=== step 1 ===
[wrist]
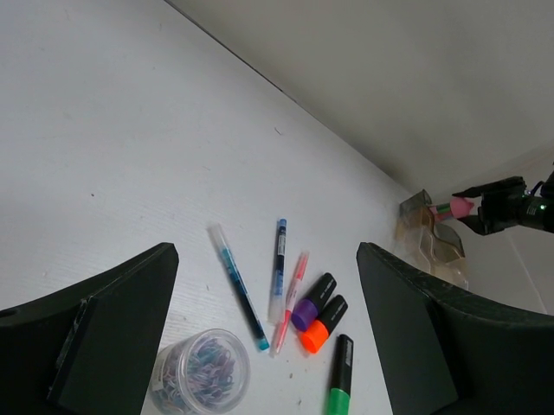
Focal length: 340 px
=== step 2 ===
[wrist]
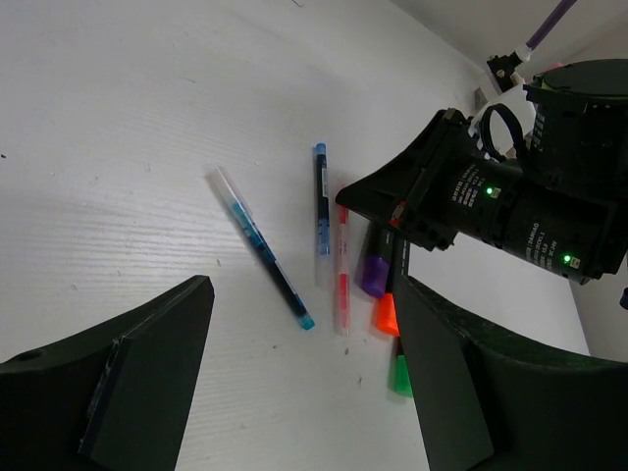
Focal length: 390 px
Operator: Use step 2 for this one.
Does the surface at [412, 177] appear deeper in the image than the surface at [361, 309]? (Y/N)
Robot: N
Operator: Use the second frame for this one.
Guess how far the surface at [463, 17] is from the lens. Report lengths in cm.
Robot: 64.8 centimetres
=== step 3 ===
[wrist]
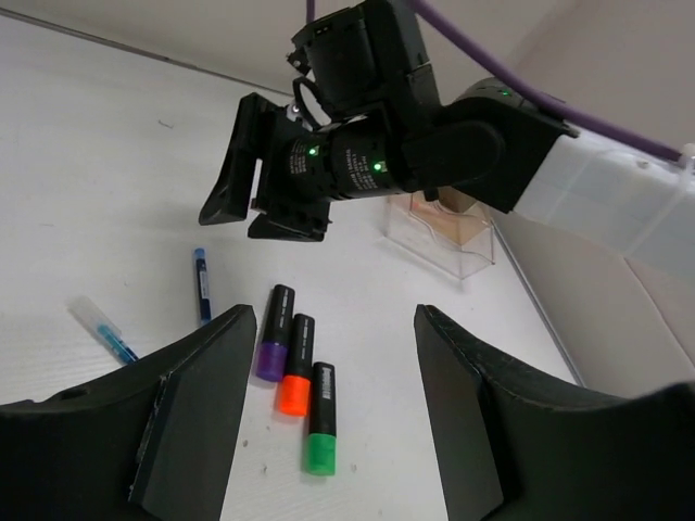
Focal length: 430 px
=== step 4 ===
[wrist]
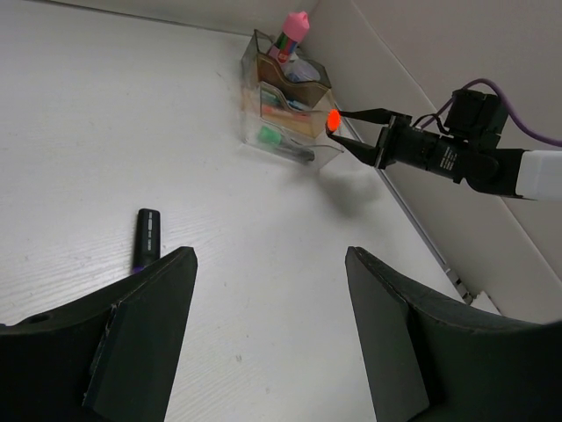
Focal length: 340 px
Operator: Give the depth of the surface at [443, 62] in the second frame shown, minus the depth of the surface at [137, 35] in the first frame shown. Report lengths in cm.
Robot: 19.3 centimetres
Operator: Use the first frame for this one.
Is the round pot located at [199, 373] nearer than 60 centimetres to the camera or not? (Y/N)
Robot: Y
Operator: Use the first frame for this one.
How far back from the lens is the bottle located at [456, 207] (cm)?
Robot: 72.3 centimetres
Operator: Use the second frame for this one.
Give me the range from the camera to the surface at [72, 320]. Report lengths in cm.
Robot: 20.6 centimetres
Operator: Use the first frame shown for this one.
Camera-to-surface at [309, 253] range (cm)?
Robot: 47.2 centimetres
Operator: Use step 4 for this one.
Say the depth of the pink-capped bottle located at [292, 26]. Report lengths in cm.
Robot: 57.8 centimetres
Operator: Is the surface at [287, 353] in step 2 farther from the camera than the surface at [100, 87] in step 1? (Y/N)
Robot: N
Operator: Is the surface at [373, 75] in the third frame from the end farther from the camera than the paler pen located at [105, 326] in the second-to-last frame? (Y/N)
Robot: Y
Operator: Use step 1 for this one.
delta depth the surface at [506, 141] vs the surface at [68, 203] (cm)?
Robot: 50.9 centimetres
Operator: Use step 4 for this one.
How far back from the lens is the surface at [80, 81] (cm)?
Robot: 43.5 centimetres
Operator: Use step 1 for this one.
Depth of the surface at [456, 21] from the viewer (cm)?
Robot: 55.7 centimetres
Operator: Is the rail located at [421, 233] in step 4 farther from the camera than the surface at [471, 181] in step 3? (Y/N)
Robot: Y
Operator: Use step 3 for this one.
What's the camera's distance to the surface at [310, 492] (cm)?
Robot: 36.5 centimetres
